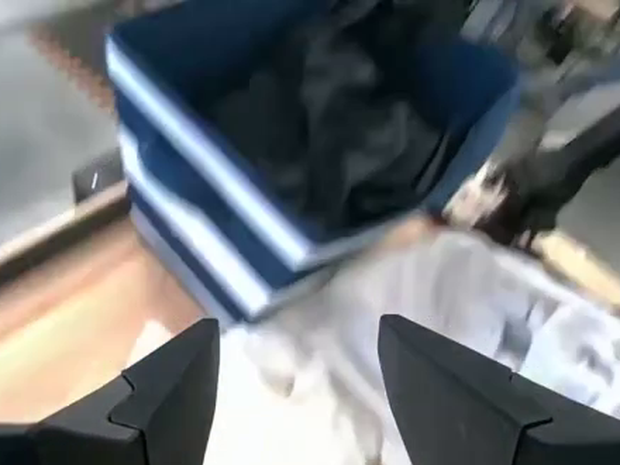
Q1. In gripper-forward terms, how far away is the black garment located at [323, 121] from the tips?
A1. 41.1 cm

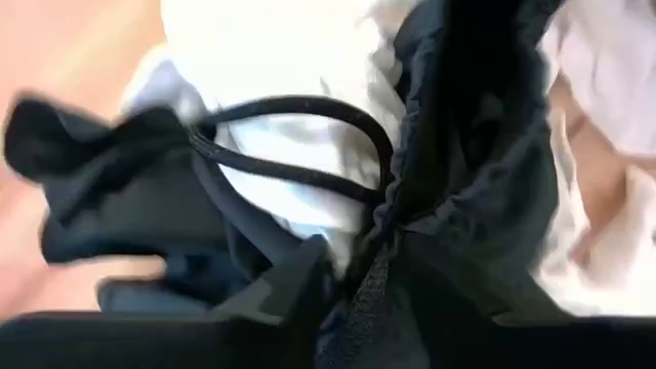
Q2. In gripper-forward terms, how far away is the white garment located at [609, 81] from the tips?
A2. 22.0 cm

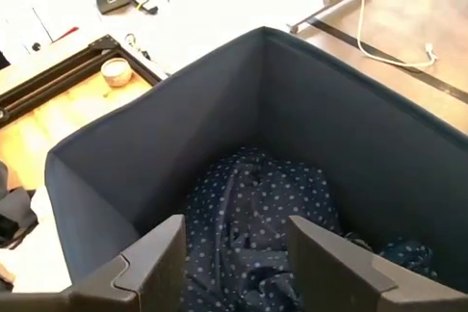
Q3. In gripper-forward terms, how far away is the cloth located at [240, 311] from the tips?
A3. 13.1 cm

